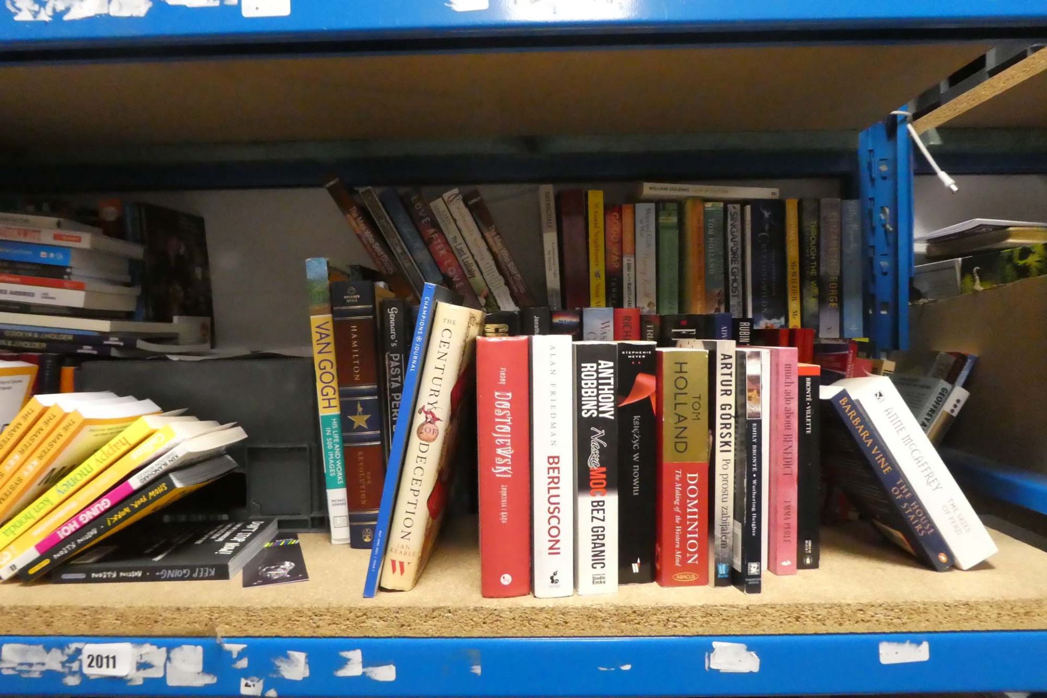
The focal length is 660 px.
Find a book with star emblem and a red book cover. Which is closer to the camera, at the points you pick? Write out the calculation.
Book with star emblem: at (360, 401), depth: about 60.8 cm
Red book cover: at (504, 464), depth: about 51.3 cm
Compare the depths: 51.3 < 60.8
Answer: red book cover
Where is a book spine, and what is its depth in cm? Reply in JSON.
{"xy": [327, 398], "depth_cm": 62.2}
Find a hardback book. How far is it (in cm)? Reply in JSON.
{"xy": [404, 425], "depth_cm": 51.9}
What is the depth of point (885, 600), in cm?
50.2
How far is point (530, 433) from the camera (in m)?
0.516
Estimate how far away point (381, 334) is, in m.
0.620
